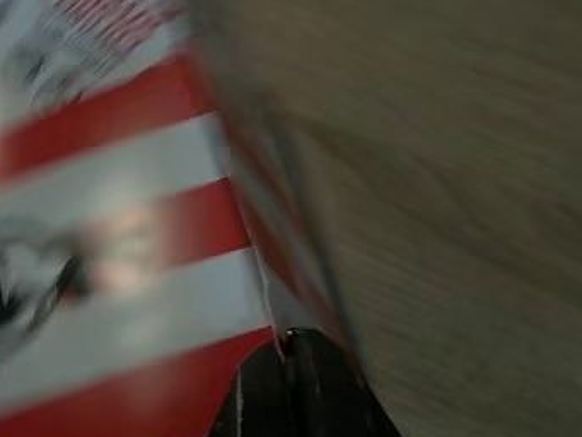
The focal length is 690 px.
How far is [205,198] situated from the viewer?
0.144 meters

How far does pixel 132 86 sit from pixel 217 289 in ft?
0.205

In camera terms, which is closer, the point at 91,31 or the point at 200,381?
the point at 200,381

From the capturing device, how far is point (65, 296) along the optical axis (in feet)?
0.457

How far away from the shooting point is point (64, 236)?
0.484ft

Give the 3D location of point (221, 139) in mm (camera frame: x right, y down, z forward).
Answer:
(-16, -18, 154)

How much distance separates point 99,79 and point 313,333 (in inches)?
3.92

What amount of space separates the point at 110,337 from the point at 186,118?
0.054m

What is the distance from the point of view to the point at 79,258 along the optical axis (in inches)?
5.64

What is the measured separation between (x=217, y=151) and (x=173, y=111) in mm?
17

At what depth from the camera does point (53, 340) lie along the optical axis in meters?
0.135

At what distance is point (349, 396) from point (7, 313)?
8.7cm

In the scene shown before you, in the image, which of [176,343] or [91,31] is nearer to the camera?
[176,343]

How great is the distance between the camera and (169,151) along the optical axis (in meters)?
0.153

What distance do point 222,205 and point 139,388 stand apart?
41 millimetres

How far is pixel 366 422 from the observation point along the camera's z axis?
0.267 feet

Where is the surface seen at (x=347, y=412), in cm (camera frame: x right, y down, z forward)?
(0.7, 2.3, 8.2)

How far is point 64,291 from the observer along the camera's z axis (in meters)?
0.140

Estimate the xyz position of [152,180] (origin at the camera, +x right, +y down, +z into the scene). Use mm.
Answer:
(-30, -8, 150)

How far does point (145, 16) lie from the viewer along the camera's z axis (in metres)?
0.179
